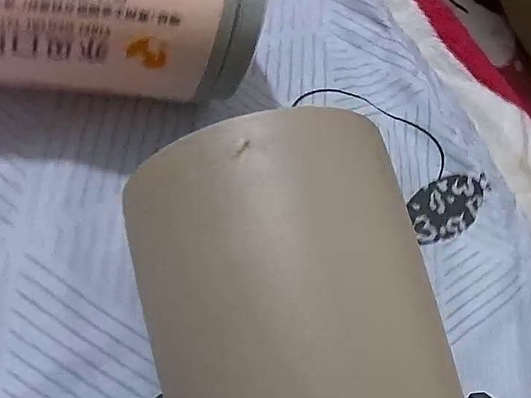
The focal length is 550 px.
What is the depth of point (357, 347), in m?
0.106
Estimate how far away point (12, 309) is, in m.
0.154
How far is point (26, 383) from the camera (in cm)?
15.0
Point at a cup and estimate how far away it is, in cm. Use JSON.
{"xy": [290, 300], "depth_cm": 10.4}
